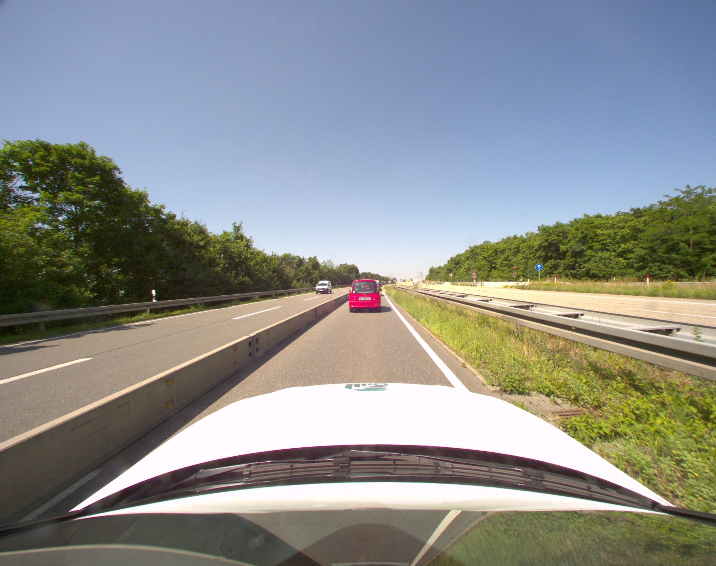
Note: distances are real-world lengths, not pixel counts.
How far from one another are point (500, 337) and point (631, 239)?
43.2 metres

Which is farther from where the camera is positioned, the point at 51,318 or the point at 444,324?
the point at 51,318

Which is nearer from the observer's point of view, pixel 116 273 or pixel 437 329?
pixel 437 329

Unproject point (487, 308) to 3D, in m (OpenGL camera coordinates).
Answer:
(2.93, -0.63, -6.31)

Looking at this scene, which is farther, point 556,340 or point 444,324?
point 444,324

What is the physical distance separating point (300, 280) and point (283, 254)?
31.4 feet

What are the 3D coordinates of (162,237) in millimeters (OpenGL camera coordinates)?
(-13284, 2886, -17774)

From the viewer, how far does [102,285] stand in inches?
522

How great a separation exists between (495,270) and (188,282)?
211 feet

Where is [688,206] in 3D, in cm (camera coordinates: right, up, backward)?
(3324, 761, -2739)

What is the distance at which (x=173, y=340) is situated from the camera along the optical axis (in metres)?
7.23

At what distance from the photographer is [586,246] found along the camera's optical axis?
3668 cm

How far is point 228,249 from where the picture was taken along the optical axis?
2511cm

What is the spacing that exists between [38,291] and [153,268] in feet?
22.0

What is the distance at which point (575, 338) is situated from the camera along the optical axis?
3514mm

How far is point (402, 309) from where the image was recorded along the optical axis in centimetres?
1413

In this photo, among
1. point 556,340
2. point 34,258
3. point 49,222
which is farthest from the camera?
point 49,222

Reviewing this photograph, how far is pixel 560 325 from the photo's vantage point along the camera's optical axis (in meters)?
3.89

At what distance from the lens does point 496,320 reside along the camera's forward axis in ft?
21.8

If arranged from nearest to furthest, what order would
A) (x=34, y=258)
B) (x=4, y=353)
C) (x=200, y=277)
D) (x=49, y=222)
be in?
(x=4, y=353) → (x=34, y=258) → (x=49, y=222) → (x=200, y=277)

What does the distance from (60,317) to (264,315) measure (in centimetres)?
670

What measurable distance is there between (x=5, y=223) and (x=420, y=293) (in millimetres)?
17933

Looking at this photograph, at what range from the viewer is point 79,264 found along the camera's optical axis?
11.8 metres
